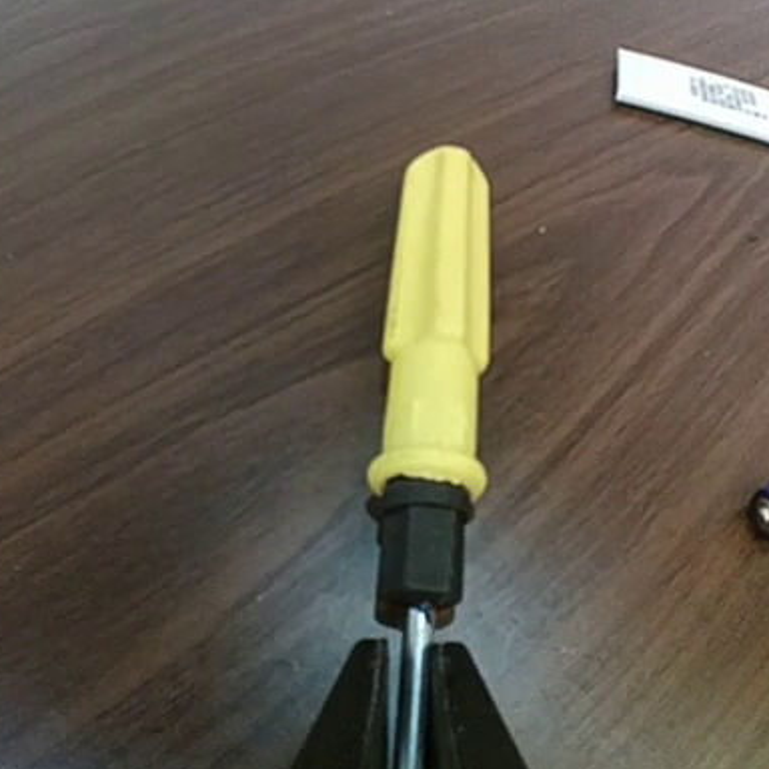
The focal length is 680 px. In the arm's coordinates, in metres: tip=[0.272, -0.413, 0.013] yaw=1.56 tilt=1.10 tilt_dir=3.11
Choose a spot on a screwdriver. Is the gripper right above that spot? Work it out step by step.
Screwdriver: pixel (429, 479)
Spot straight below the gripper: (411, 670)
Offset right in the picture ~ 0.003 m
Offset up in the picture ~ 0.028 m
Picture right, in the arm's axes = (cos(yaw), sin(yaw)) = (cos(1.56), sin(1.56)) = (0.011, 1.000)
Picture up, in the arm's axes = (-sin(yaw), cos(yaw)) = (-1.000, 0.011)
Move = offset right * picture right + offset up * picture up = 0.003 * (0.011, 1.000) + 0.028 * (-1.000, 0.011) = (-0.028, 0.003) m
Goal = tip + move = (0.272, -0.413) + (-0.028, 0.003) = (0.244, -0.410) m
Distance to move = sqrt((-0.028)**2 + 0.003**2) = 0.028 m
Lined up (within 0.02 m)? 0.028 >= 0.02, so no
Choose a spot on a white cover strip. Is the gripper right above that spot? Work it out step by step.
White cover strip: pixel (669, 89)
Spot straight below the gripper: (411, 670)
Offset right in the picture ~ 0.080 m
Offset up in the picture ~ 0.159 m
Picture right, in the arm's axes = (cos(yaw), sin(yaw)) = (cos(1.56), sin(1.56)) = (0.011, 1.000)
Picture up, in the arm's axes = (-sin(yaw), cos(yaw)) = (-1.000, 0.011)
Move = offset right * picture right + offset up * picture up = 0.080 * (0.011, 1.000) + 0.159 * (-1.000, 0.011) = (-0.158, 0.082) m
Goal = tip + move = (0.272, -0.413) + (-0.158, 0.082) = (0.114, -0.331) m
Distance to move = sqrt((-0.158)**2 + 0.082**2) = 0.178 m
Lined up (within 0.02 m)? 0.178 >= 0.02, so no
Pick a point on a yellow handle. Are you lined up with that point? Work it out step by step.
Yellow handle: pixel (437, 305)
Spot straight below the gripper: (411, 670)
Offset right in the picture ~ 0.004 m
Offset up in the picture ~ 0.061 m
Picture right, in the arm's axes = (cos(yaw), sin(yaw)) = (cos(1.56), sin(1.56)) = (0.011, 1.000)
Picture up, in the arm's axes = (-sin(yaw), cos(yaw)) = (-1.000, 0.011)
Move = offset right * picture right + offset up * picture up = 0.004 * (0.011, 1.000) + 0.061 * (-1.000, 0.011) = (-0.061, 0.005) m
Goal = tip + move = (0.272, -0.413) + (-0.061, 0.005) = (0.211, -0.408) m
Distance to move = sqrt((-0.061)**2 + 0.005**2) = 0.061 m
Lined up (within 0.02 m)? 0.061 >= 0.02, so no
